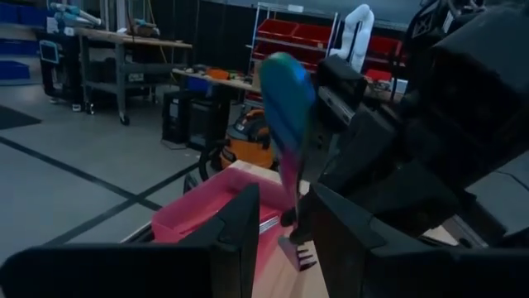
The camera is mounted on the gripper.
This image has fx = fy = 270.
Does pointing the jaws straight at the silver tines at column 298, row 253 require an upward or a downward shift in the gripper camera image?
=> Down.
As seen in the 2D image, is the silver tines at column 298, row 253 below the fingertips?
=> Yes.
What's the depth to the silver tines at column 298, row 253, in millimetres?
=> 165 mm.
